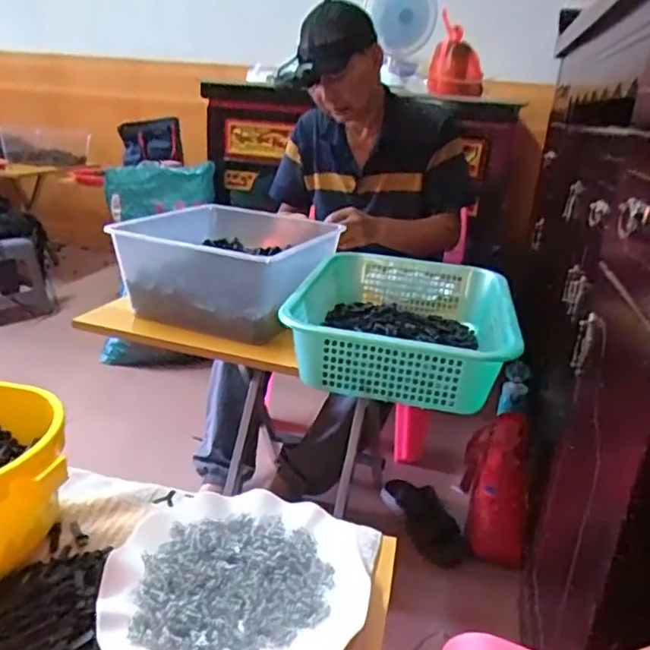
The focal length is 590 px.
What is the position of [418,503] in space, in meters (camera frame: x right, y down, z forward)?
(0.214, 0.406, 1.336)

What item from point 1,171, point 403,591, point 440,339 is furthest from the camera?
point 1,171

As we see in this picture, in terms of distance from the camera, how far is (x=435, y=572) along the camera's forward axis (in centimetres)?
122.8

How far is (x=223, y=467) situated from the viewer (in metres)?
1.214

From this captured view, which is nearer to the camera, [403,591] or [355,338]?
[355,338]

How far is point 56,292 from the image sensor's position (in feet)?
7.583

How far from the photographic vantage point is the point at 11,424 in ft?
1.620

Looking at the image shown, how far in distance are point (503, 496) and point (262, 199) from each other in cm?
116.9

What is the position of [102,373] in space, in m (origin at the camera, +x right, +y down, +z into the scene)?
(-0.940, 0.204, 2.483)

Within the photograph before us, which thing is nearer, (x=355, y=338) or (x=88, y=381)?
(x=355, y=338)

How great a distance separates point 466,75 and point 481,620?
1658mm

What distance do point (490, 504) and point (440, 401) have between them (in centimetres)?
56.1

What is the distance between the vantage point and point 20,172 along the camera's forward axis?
2412 mm

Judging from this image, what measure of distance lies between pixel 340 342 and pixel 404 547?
2.501ft

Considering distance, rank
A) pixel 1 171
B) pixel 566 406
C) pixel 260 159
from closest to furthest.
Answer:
pixel 566 406, pixel 260 159, pixel 1 171

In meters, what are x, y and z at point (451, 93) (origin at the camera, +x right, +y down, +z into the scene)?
(0.441, -0.807, 2.047)

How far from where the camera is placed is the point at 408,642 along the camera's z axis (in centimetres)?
101.2

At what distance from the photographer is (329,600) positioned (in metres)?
0.419

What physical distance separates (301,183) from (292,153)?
77 mm

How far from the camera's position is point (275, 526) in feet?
1.578

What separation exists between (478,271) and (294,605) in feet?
2.331

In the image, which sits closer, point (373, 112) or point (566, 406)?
point (373, 112)

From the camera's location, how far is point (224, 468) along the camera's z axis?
1.213 metres
